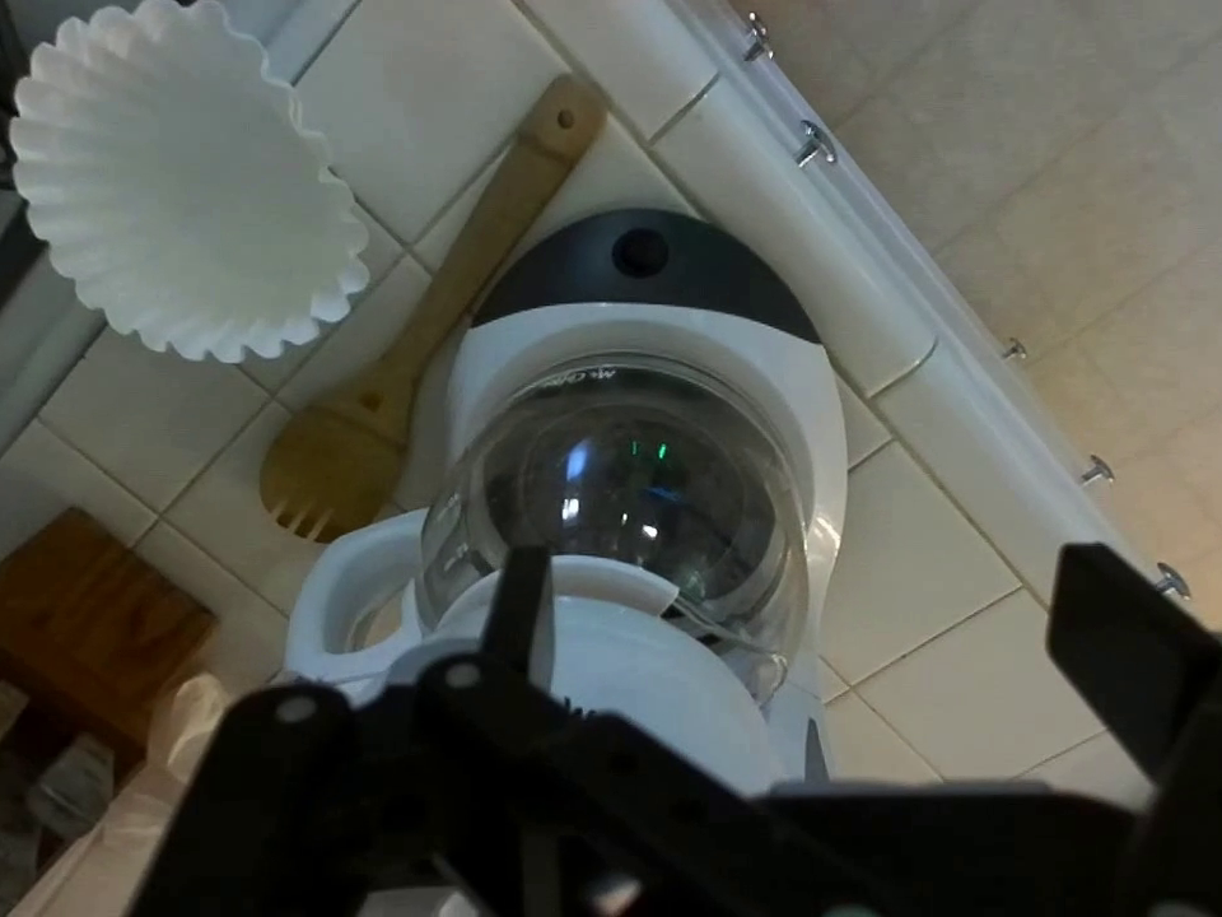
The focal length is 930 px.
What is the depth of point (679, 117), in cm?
40.1
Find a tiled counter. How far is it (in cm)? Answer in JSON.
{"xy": [934, 561], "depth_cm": 48.7}
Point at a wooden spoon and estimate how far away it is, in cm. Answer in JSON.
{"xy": [430, 317], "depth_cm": 44.6}
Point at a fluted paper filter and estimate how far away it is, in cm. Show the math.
Position in the image: (187, 190)
Edge pixels: (52, 259), (301, 115)
Apparent size = √((301 − 52)² + (259 − 115)²) = 288 px
Real size ≈ 11.1 cm
Depth = focal length × real size ÷ apparent size = 930 × 11.1 ÷ 288 = 35.8 cm
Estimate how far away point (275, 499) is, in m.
0.493
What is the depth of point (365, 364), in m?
0.467
